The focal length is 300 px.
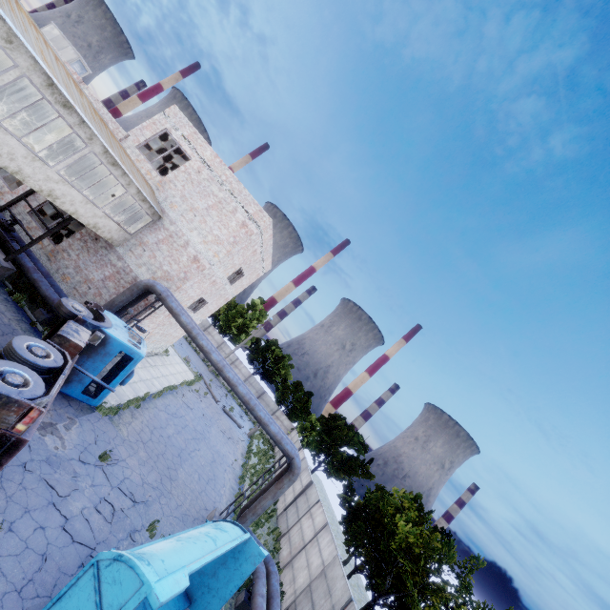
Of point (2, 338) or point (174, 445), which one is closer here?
point (2, 338)

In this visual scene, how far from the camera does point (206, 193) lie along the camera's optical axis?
60.1 ft

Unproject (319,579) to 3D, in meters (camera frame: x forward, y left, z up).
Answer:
(14.54, -0.70, -13.06)

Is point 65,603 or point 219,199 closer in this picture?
point 65,603

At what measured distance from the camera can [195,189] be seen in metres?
18.3

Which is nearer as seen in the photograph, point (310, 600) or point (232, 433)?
point (310, 600)

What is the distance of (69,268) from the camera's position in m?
16.8

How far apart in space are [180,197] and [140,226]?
111 inches

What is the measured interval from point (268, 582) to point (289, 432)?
89.7ft

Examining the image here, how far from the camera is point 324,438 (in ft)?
105

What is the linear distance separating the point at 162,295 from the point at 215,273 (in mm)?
4810

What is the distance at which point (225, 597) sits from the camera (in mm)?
10195

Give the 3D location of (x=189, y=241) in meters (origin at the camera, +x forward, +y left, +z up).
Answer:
(17.77, 6.75, 3.69)

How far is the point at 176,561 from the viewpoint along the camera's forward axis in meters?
7.13

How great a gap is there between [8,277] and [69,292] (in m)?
2.47

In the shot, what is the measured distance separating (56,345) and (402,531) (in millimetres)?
17509

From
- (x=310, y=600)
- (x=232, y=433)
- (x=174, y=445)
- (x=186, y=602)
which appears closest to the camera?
(x=186, y=602)

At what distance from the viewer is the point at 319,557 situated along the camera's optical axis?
1600cm

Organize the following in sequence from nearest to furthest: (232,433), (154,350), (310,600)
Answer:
(310,600) → (154,350) → (232,433)

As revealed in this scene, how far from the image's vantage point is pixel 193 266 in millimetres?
17562

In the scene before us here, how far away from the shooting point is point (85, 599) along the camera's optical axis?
6004mm

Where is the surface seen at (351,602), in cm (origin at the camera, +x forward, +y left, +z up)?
(1217, -184, -1189)

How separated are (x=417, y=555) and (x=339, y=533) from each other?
91.6 ft
